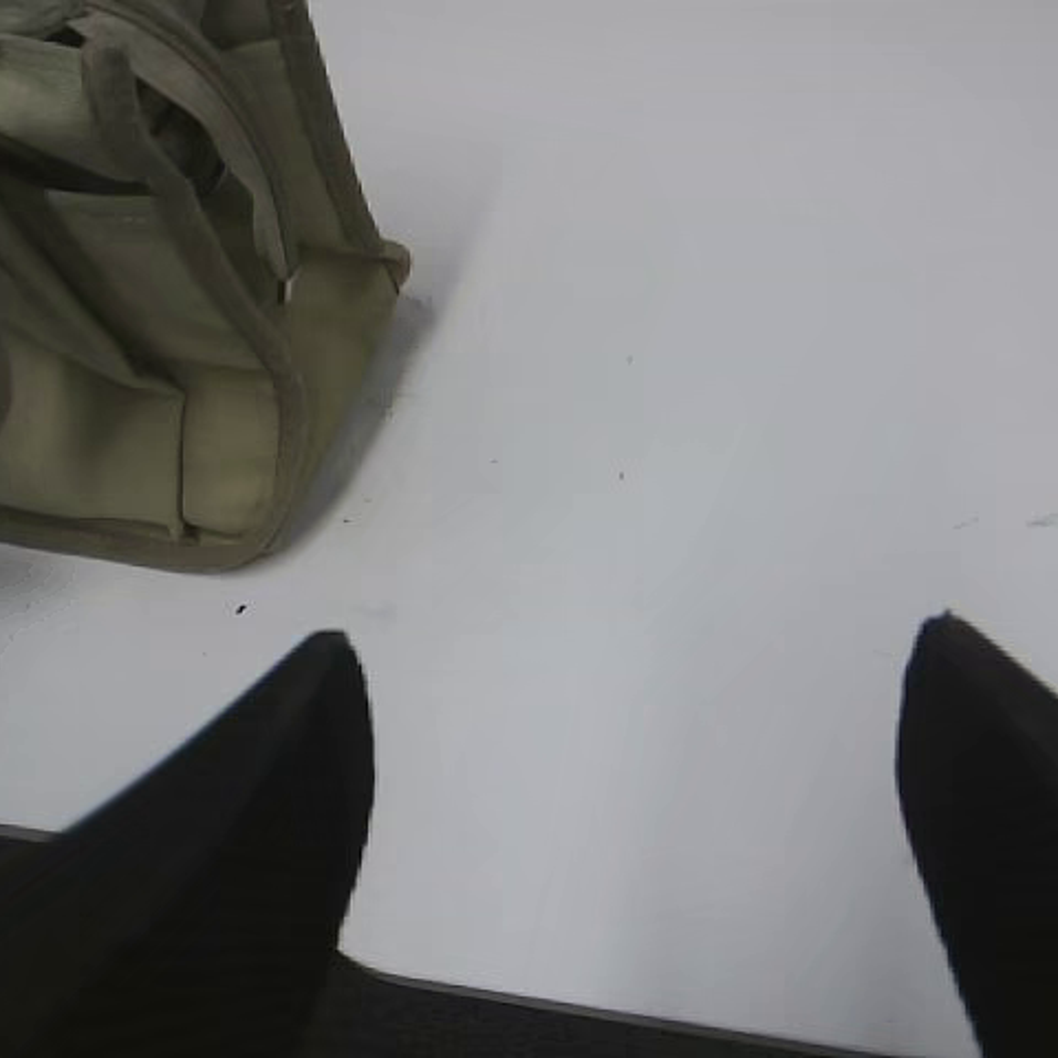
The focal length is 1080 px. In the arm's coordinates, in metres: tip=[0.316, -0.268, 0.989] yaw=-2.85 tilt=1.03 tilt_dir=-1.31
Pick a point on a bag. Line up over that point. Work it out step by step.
Bag: at (137, 285)
Where the gripper would land: (587, 1033)
Error right in the picture ~ -0.137 m
Error up in the picture ~ 0.184 m
Picture right, in the arm's axes = (cos(yaw), sin(yaw)) = (cos(-2.85), sin(-2.85)) = (-0.958, -0.287)
Picture up, in the arm's axes = (-sin(yaw), cos(yaw)) = (0.287, -0.958)
Move = error right * picture right + error up * picture up = -0.137 * (-0.958, -0.287) + 0.184 * (0.287, -0.958) = (0.184, -0.137) m
Goal = tip + move = (0.316, -0.268) + (0.184, -0.137) = (0.500, -0.405) m
Distance to move = sqrt(0.184**2 + (-0.137)**2) = 0.229 m
Lined up already (within 0.02 m)? 0.229 >= 0.02, so no
